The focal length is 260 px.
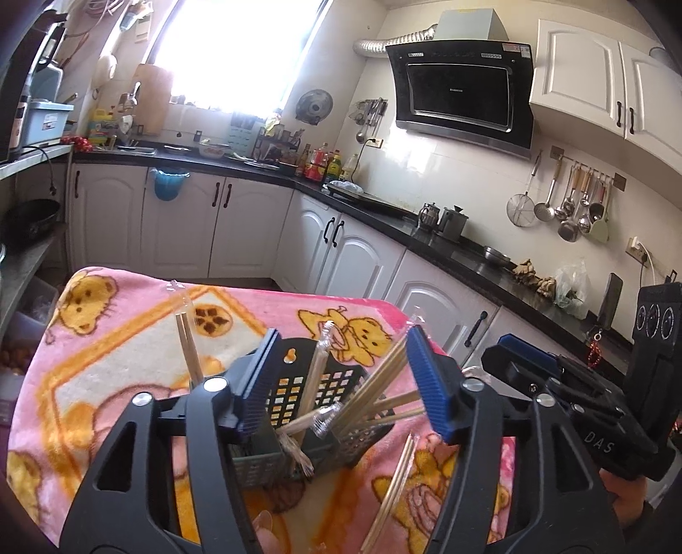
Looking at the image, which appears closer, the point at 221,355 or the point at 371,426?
the point at 371,426

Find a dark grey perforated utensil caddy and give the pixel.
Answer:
(299, 392)

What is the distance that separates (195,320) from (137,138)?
4.936ft

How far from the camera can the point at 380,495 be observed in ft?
0.73

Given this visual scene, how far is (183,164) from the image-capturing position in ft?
3.27

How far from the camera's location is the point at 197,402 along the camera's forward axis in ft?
0.21

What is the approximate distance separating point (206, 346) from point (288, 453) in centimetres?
25.9

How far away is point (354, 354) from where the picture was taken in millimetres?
475

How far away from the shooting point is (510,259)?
1028 millimetres

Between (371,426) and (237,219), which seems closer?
(371,426)

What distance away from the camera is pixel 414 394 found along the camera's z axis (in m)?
0.21

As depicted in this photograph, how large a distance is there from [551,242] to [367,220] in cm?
88.0

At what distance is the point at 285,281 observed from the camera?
5.018 ft

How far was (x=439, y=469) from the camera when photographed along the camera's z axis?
271 mm

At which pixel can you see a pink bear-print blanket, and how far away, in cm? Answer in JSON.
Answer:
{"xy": [128, 362], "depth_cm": 25.9}

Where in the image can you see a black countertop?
[469, 256]

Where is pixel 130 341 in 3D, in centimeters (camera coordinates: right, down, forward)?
(-31.6, 10.5, 29.1)

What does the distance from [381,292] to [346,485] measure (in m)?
0.80

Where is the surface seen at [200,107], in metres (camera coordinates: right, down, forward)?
(-0.930, -1.098, 1.317)
